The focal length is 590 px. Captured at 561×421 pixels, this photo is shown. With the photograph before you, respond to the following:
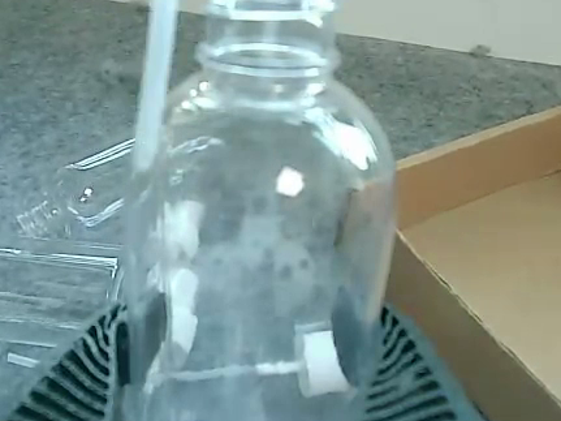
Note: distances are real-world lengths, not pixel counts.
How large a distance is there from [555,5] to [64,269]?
0.356m

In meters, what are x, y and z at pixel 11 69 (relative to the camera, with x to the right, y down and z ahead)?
(-0.189, -0.098, 0.399)

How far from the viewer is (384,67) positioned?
415 millimetres

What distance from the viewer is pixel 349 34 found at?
0.453 m

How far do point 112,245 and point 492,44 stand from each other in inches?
12.23

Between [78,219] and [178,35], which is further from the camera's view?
[178,35]

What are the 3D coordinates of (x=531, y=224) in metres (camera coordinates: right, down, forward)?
(0.125, 0.007, 0.303)

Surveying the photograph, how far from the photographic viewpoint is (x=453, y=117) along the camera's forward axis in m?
0.376

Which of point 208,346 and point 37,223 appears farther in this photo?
point 37,223

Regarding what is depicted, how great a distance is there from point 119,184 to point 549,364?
0.220 m

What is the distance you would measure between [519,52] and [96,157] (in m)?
0.306

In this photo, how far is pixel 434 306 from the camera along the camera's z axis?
0.753ft

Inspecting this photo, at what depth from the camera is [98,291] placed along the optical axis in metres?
0.259

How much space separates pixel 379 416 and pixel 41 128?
1.002 feet

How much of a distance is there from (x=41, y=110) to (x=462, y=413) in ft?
1.100

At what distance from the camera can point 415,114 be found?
37.8cm

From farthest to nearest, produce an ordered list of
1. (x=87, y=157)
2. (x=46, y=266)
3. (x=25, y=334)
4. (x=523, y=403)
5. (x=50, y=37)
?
1. (x=50, y=37)
2. (x=87, y=157)
3. (x=46, y=266)
4. (x=25, y=334)
5. (x=523, y=403)

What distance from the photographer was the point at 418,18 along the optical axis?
43.4 centimetres

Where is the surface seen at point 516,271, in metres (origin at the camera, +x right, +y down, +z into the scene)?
(0.108, 0.028, 0.279)

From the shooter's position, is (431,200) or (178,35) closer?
(431,200)

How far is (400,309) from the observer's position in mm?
252

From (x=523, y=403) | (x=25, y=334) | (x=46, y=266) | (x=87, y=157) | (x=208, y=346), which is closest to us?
(x=208, y=346)

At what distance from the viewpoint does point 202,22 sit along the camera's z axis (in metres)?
0.465
